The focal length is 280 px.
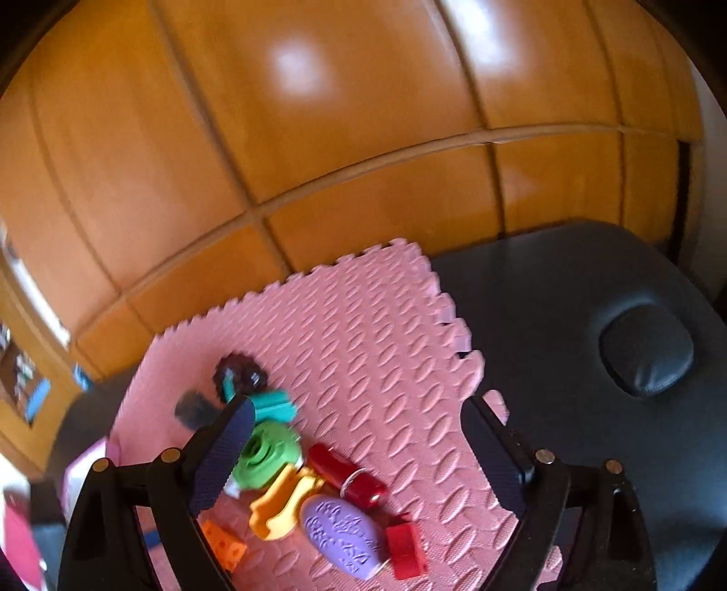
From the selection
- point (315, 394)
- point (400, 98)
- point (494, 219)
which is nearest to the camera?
point (315, 394)

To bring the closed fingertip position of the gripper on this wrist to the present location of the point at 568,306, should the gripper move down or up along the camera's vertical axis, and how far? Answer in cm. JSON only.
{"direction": "up", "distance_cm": 4.9}

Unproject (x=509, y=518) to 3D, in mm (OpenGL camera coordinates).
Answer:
(99, -131, -127)

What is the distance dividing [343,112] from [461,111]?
175 mm

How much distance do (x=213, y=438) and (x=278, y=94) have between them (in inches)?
16.07

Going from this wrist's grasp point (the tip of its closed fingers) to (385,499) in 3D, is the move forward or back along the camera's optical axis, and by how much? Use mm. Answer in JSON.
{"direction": "forward", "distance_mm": 30}

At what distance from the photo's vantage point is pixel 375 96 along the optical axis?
0.980ft

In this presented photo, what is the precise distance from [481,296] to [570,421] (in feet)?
0.57

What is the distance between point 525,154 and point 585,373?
1.190 feet

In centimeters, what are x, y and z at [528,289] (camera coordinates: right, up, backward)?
(19.8, 3.2, -28.1)

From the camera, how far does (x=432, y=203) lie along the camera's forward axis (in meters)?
0.41

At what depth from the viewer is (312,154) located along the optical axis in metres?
0.35

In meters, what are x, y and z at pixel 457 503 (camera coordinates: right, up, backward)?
(0.068, -0.126, -0.151)

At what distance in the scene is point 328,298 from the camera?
38.1 cm

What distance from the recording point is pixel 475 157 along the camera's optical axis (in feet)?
1.17

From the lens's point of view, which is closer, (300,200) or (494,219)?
(300,200)

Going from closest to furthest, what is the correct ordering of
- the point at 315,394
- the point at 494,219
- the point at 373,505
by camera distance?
1. the point at 373,505
2. the point at 315,394
3. the point at 494,219

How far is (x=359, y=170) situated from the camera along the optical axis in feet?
1.21

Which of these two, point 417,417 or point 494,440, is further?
point 417,417

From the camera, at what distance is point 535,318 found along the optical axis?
24.6cm

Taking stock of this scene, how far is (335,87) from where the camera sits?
0.941ft

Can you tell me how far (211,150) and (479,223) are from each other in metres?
0.45

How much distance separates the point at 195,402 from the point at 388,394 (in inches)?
7.10

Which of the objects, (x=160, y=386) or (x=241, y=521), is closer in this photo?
(x=241, y=521)

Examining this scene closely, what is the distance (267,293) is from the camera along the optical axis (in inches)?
17.77

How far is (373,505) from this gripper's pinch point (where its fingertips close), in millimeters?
91

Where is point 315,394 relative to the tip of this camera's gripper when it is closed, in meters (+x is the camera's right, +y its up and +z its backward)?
(-0.042, -0.039, -0.137)
